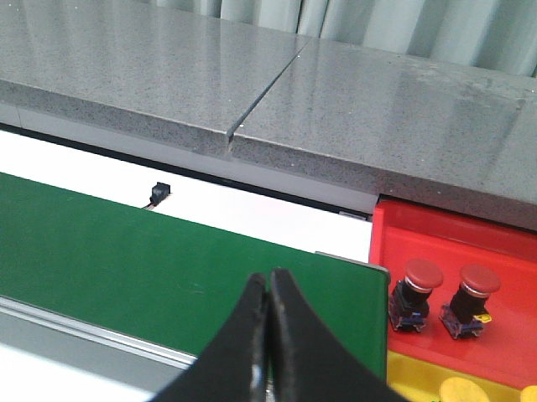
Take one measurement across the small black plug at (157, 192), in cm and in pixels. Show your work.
Actual size ≈ 3.5 cm
Edges: (150, 200), (167, 184)
Apparent size = sqrt((167 - 150)^2 + (200 - 184)^2) = 23 px
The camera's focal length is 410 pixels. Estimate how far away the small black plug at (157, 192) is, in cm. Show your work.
Distance from the camera = focal length * actual size / apparent size = 410 * 3.5 / 23 = 62.4 cm
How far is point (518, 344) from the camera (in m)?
0.446
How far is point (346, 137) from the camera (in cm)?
61.0
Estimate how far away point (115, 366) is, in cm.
38.2
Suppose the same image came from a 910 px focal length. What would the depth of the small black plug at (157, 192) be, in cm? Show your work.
Distance from the camera = focal length * actual size / apparent size = 910 * 3.5 / 23 = 138.5 cm
